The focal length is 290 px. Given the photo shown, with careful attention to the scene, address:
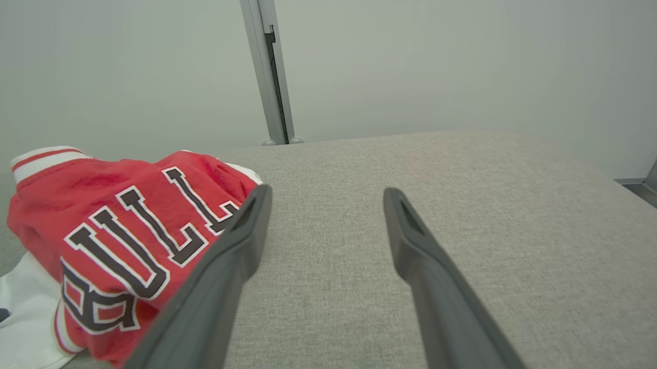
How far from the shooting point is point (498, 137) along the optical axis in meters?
0.382

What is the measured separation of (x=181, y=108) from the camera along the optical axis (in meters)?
0.672

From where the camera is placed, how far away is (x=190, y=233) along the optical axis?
19.1cm

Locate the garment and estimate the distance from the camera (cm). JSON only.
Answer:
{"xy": [118, 228], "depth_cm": 16.3}

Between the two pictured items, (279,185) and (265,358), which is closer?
(265,358)

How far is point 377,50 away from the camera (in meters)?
0.594

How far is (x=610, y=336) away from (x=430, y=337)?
0.179 meters

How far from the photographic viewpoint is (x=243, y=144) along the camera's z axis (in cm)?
71.9

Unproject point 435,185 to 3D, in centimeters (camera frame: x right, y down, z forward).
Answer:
(11.0, 0.1, 29.1)

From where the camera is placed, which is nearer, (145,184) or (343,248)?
(145,184)

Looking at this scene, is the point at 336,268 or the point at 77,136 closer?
the point at 336,268

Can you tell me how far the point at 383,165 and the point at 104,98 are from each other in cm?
70.6

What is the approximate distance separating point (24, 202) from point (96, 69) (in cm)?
63.0

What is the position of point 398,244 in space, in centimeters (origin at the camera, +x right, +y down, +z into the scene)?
(2.1, 1.8, 8.5)

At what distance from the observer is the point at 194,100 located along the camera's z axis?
2.171ft

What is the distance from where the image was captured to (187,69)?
0.624 metres

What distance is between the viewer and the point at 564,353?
0.154 m

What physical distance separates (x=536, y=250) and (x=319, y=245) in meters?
0.168
